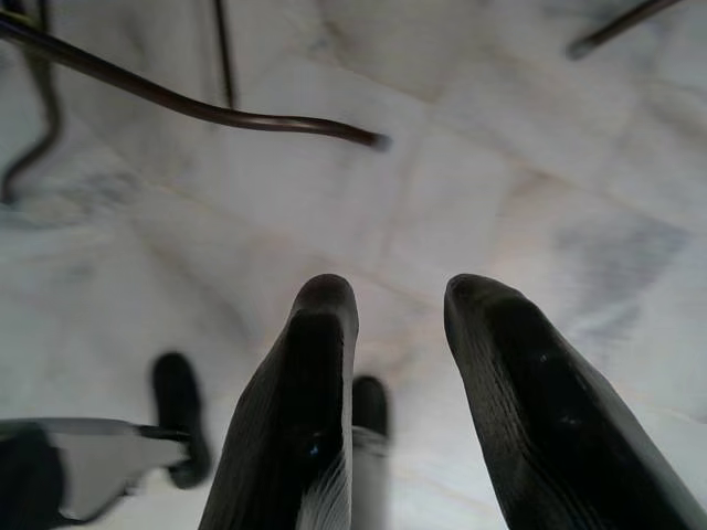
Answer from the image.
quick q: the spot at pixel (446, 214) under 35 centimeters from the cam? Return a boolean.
False

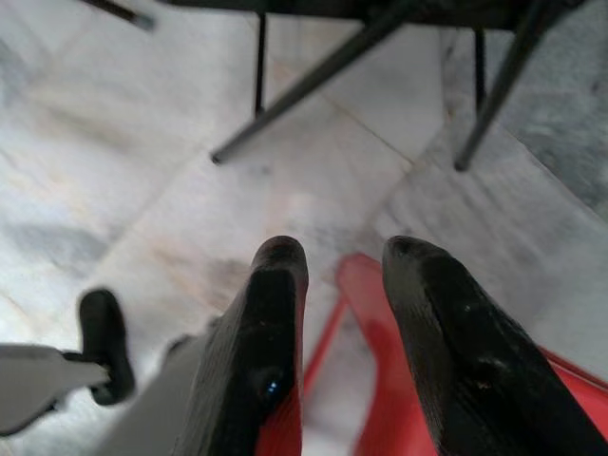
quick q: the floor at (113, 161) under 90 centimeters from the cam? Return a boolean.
True

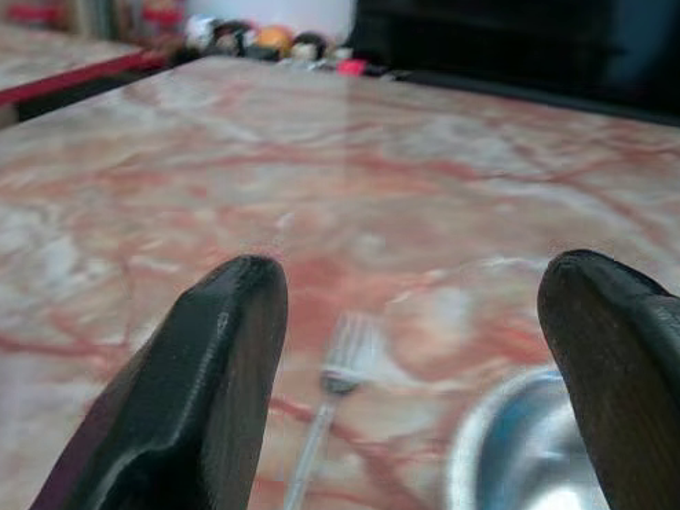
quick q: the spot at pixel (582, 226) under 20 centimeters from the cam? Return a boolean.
False

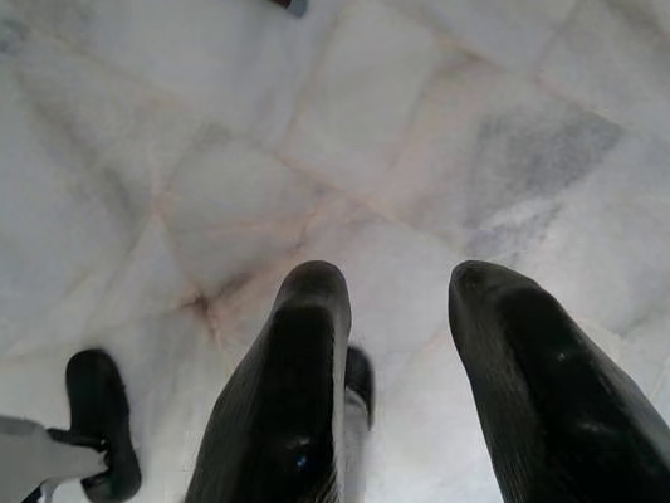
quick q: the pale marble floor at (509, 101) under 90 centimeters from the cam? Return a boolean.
True

